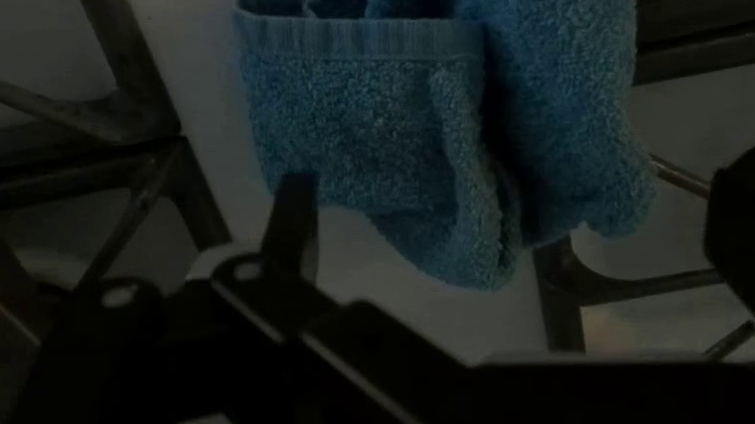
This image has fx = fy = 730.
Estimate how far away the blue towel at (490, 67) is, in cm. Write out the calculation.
True size ≈ 14.3 cm
Endpoints: (250, 113), (634, 41)
Size in pixels = √((634 - 250)² + (113 - 41)²) = 391 px
Depth = focal length × true size / size in pixels = 730 × 14.3 / 391 = 26.7 cm
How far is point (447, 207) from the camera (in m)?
0.28
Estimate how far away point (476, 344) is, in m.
0.39
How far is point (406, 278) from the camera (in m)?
0.37
